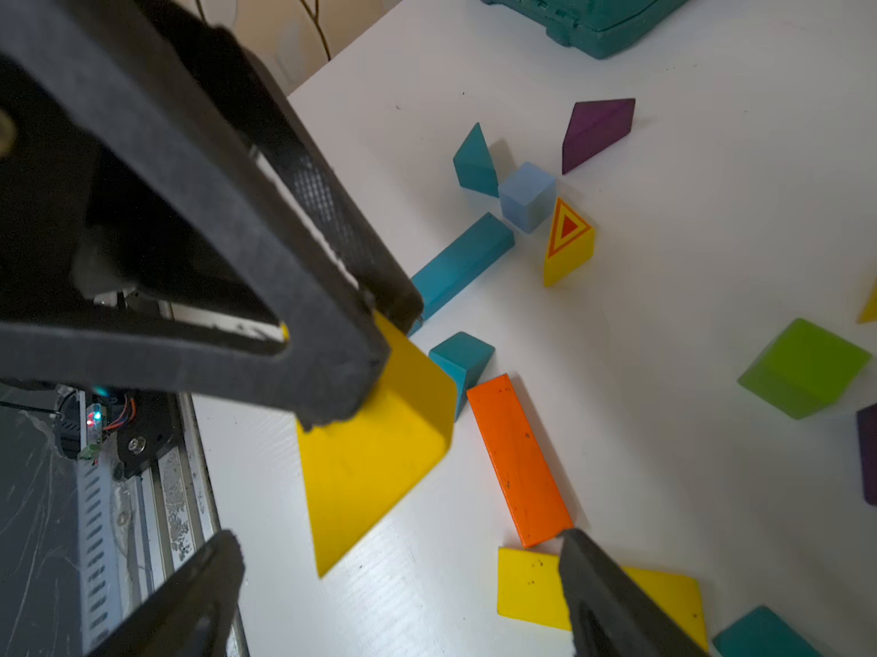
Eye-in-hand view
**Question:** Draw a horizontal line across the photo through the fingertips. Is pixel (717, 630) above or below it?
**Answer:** In the photo, pixel (717, 630) is below the fingertips.

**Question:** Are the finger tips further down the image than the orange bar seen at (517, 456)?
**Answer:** Yes.

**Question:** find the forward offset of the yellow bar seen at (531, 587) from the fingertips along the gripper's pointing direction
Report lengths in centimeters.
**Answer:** The along-axis distance from the fingertips to the yellow bar seen at (531, 587) works out to 6.1 cm.

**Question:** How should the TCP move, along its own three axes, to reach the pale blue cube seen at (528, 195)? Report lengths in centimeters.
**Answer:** Using the gripper's own axes, the move from the fingertips to the pale blue cube seen at (528, 195) is 9.6 cm right, 4.9 cm up and 22.8 cm forward.

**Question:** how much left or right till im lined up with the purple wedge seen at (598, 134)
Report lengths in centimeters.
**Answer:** Seen from the wrist camera, the purple wedge seen at (598, 134) is offset from the fingertips by 15.3 cm right.

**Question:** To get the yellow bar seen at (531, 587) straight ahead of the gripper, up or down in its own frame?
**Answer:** In the gripper frame, the vertical direction toward the yellow bar seen at (531, 587) is down.

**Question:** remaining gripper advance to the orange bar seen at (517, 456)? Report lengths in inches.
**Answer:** Along the gripper's pointing direction, the orange bar seen at (517, 456) lies ahead of the fingertips by 4.3 in.

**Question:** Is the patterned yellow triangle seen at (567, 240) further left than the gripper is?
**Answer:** no

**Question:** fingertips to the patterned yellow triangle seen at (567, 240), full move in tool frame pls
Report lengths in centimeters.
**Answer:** Measured from the fingertips in the gripper's own frame, the patterned yellow triangle seen at (567, 240) lies 11.3 cm right, 2.8 cm up and 19.1 cm forward.

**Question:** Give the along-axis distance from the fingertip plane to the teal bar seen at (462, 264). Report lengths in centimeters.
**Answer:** Projected onto the approach axis, the distance from the fingertips to the teal bar seen at (462, 264) comes to 22.0 cm.

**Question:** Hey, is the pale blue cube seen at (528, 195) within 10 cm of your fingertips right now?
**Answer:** no

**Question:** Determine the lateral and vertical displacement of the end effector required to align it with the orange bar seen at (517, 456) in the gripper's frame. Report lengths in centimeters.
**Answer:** The alignment correction needed for the orange bar seen at (517, 456) in the gripper frame is 7.3 cm right and 7.2 cm down.

